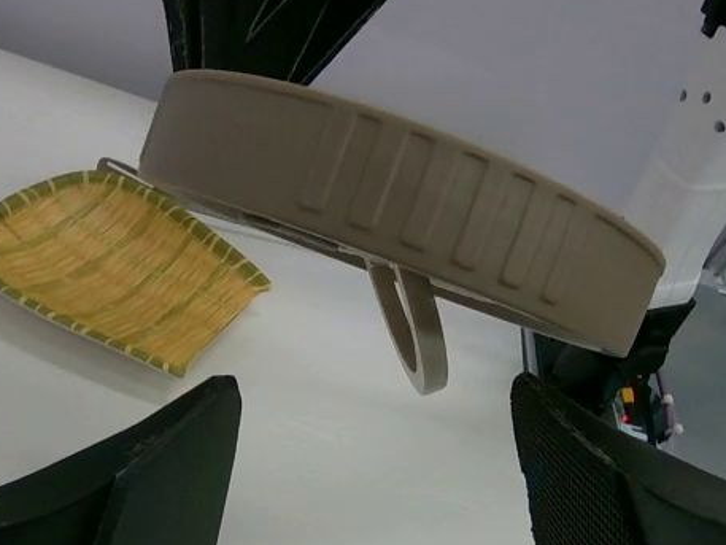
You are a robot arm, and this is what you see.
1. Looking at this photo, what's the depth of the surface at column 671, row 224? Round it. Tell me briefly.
Maybe 16 inches.
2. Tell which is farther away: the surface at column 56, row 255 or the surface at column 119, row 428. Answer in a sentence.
That's the surface at column 56, row 255.
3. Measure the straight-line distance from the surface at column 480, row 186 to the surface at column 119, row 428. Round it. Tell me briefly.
Somewhere around 16 inches.
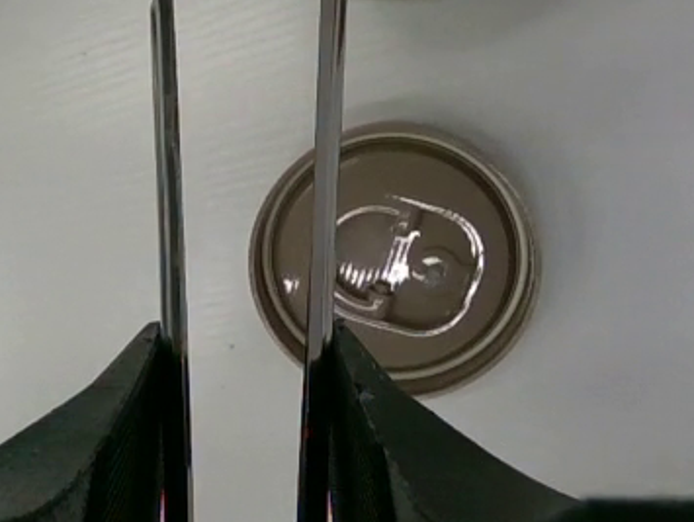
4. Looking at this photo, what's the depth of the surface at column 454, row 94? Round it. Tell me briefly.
Maybe 12 inches.
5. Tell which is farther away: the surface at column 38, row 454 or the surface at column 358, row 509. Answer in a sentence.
That's the surface at column 358, row 509.
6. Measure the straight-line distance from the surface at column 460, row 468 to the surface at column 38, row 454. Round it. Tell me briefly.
Somewhere around 2 inches.
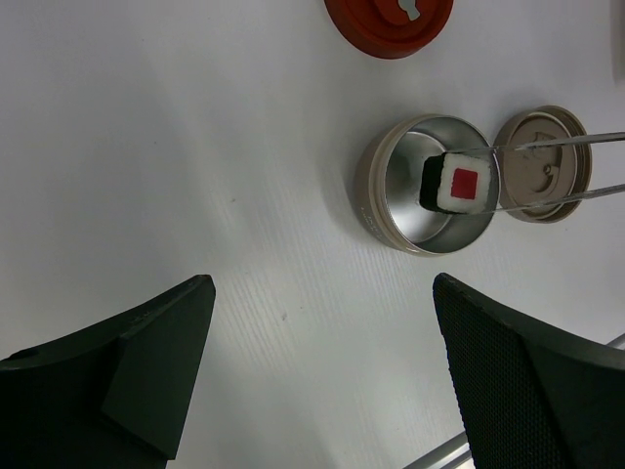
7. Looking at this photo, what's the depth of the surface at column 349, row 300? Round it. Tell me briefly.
Maybe 13 inches.
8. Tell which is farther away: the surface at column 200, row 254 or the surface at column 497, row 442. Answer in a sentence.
That's the surface at column 200, row 254.
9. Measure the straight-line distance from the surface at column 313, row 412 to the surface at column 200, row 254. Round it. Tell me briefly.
Somewhere around 7 inches.
